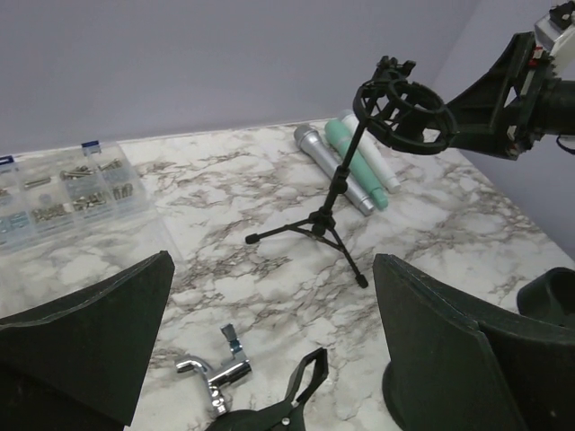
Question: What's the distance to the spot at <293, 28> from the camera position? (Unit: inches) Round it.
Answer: 25

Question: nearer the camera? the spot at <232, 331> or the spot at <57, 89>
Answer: spot at <232, 331>

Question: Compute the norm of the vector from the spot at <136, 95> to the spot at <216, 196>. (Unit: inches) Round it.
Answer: 9

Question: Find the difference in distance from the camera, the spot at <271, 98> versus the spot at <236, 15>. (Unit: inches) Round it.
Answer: 6

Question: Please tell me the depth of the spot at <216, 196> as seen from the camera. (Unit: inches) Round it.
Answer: 24

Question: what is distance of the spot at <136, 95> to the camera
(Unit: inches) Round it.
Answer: 24

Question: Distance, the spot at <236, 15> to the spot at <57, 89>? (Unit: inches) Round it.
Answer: 12

